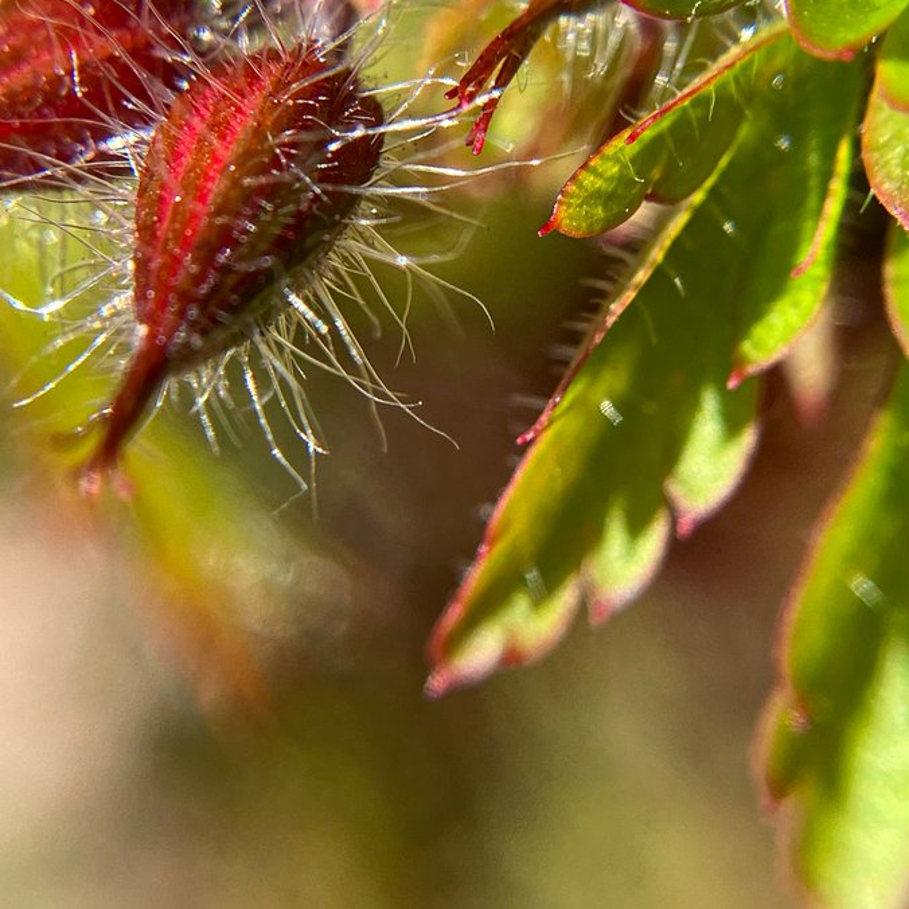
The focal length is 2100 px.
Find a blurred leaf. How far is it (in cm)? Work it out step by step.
Pixel: (664, 385)
Edge pixels: (451, 686), (853, 70)
Size in pixels = √((853 − 451)² + (686 − 70)²) = 736 px
Real size ≈ 1.3 cm
Depth = focal length × real size ÷ size in pixels = 2100 × 1.3 ÷ 736 = 3.7 cm
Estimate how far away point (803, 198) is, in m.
0.035
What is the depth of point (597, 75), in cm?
4.0
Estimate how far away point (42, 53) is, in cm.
3.5
